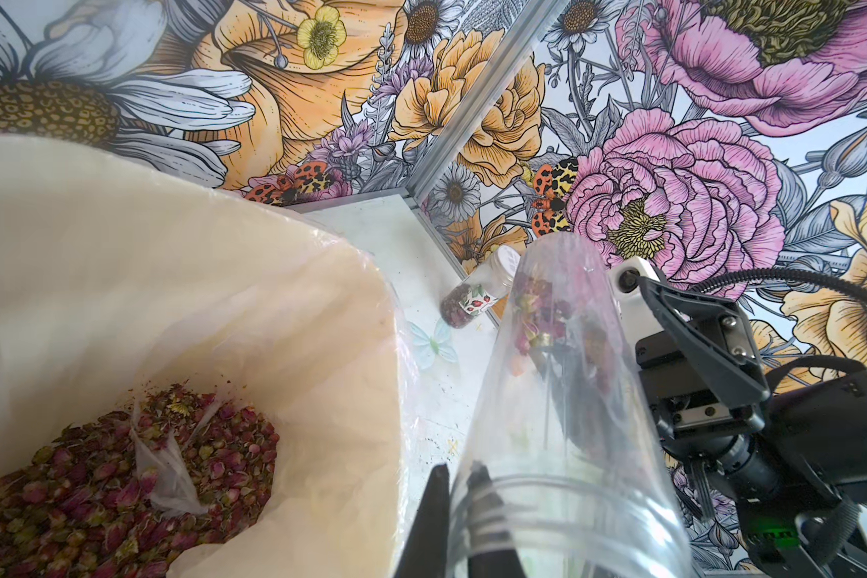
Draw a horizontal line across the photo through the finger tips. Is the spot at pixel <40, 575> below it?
Yes.
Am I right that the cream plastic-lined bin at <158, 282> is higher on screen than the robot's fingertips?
Yes.
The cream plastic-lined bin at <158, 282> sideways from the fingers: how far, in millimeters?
192 millimeters left to line up with the cream plastic-lined bin at <158, 282>.
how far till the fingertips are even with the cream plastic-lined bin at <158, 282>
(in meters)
0.132 meters in the pointing direction.
